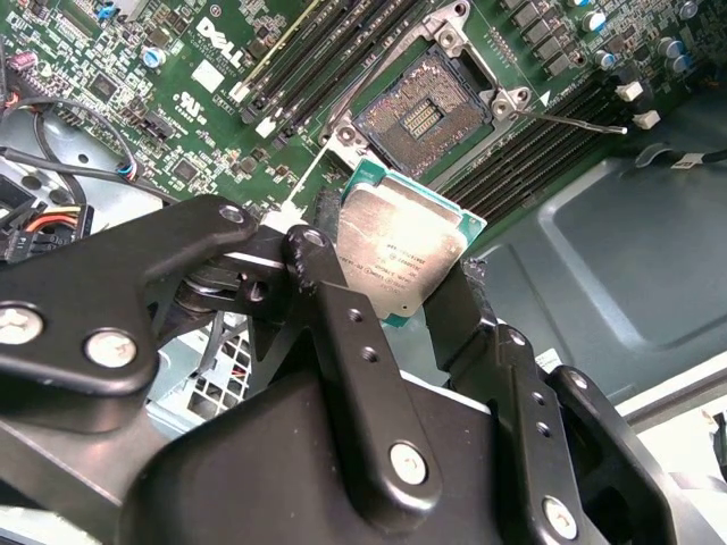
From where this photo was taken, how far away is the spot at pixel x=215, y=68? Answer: 23.6 cm
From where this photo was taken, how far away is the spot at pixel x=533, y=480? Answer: 7.3 cm
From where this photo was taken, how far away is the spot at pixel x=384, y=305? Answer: 15.7 cm
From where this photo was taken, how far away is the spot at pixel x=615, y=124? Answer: 25.0 cm
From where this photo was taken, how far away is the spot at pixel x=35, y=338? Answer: 5.8 cm
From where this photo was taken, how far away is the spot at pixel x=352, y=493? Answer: 6.3 cm
